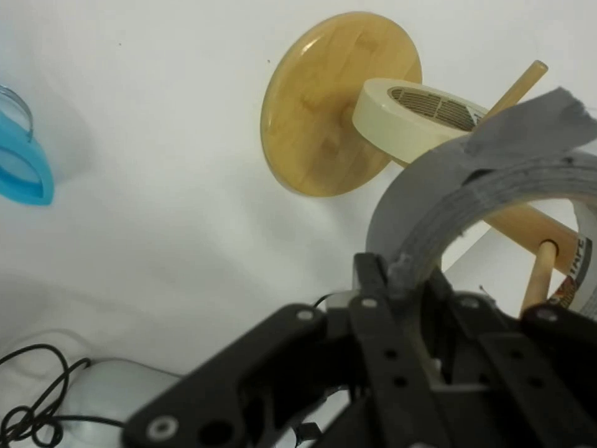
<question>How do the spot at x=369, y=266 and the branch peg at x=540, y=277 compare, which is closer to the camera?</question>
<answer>spot at x=369, y=266</answer>
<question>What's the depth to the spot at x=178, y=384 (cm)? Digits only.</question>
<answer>9.6</answer>
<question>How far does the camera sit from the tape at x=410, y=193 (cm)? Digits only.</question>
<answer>15.1</answer>
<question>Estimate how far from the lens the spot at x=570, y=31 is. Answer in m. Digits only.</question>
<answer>0.520</answer>
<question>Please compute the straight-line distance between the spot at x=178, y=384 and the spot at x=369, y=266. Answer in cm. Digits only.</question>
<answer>7.8</answer>
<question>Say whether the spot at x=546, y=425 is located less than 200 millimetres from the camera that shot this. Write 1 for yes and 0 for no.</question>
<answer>1</answer>
